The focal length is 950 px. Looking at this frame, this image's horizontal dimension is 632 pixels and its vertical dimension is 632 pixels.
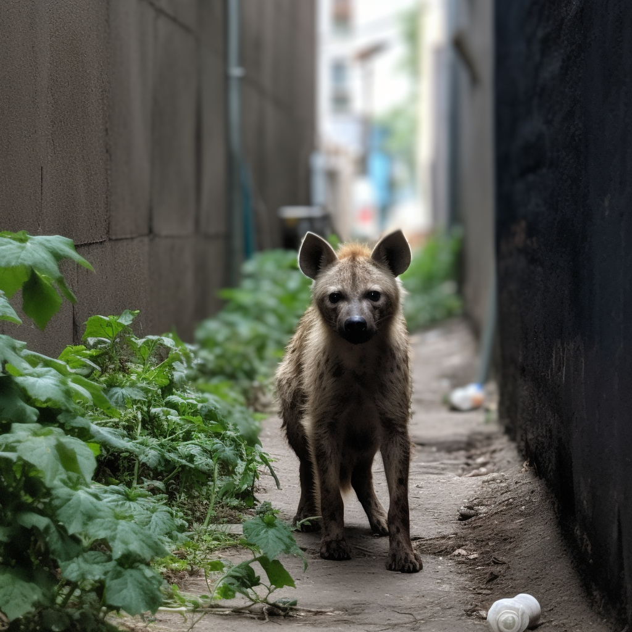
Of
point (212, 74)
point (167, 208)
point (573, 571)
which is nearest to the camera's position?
point (573, 571)

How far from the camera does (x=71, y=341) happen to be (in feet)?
15.0

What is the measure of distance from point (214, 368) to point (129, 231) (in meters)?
1.97

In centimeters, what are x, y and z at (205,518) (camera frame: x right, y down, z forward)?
(-49, 90, 420)

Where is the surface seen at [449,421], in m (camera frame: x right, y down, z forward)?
(1.05, 0.84, 7.47)

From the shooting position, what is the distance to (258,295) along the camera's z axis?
29.6ft

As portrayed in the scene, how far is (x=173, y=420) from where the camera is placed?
4.14m

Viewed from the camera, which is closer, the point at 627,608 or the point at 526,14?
the point at 627,608

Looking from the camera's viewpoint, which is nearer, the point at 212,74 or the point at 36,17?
the point at 36,17

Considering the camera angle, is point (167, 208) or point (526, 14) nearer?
point (526, 14)

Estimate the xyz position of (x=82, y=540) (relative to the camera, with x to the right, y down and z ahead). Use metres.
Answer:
(-0.73, 0.70, 2.96)

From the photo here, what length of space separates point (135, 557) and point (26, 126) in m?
2.08

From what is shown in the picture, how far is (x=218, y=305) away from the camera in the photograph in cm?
946

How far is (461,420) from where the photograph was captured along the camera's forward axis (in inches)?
295

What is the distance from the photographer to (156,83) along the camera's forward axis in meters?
6.52

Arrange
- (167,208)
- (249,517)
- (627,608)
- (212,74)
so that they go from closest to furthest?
(627,608) < (249,517) < (167,208) < (212,74)

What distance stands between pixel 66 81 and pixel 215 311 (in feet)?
15.9

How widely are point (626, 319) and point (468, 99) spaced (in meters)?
10.9

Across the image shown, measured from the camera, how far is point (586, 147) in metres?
3.77

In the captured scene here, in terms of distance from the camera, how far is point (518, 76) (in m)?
6.21

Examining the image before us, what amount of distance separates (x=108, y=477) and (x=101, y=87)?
7.30 ft

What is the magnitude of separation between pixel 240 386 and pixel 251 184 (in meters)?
4.62

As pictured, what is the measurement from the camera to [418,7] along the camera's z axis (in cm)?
4009
